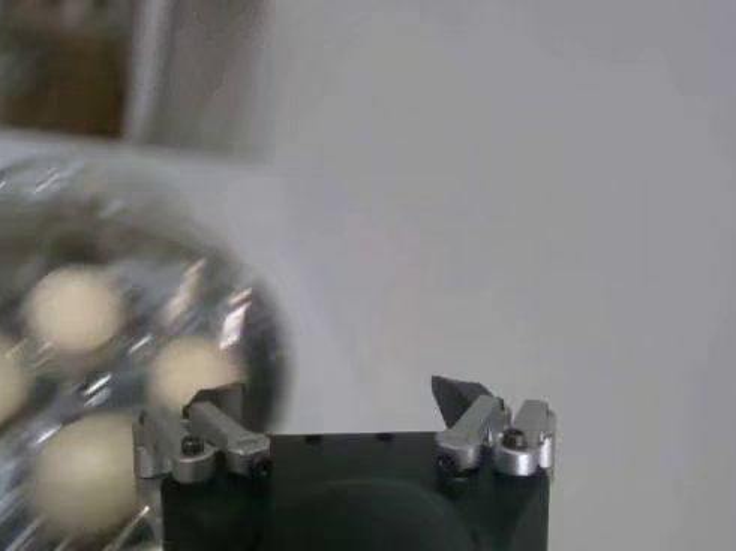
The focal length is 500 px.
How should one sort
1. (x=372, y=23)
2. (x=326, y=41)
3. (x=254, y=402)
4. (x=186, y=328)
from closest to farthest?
(x=254, y=402) → (x=186, y=328) → (x=372, y=23) → (x=326, y=41)

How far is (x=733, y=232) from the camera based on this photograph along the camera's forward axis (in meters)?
0.355

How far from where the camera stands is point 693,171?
1.231ft

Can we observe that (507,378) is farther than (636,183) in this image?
Yes

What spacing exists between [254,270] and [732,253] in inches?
23.39

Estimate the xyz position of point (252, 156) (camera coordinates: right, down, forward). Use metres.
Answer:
(-0.237, -0.242, 0.993)

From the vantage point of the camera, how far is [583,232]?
43.8 cm

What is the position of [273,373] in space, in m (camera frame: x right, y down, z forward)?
(-0.074, 0.076, 0.379)

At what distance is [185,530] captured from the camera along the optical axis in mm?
124

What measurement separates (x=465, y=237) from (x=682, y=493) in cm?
29.5

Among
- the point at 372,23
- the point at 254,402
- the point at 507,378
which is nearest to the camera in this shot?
the point at 254,402

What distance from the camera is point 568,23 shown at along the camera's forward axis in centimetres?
46.4

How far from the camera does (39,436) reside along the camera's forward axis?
33.5 cm

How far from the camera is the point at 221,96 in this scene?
3.528 ft

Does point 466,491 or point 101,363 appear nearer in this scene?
point 466,491

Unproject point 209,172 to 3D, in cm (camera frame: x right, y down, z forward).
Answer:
(-29.5, -18.9, 89.2)

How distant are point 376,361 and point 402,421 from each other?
0.302ft

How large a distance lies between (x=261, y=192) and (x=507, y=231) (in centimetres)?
54.5

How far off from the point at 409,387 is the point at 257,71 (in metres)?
0.720

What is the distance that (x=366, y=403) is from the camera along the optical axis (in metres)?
0.675

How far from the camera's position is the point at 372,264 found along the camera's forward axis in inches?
27.46

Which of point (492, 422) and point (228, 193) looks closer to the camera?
point (492, 422)

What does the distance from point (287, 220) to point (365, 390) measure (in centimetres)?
35.5
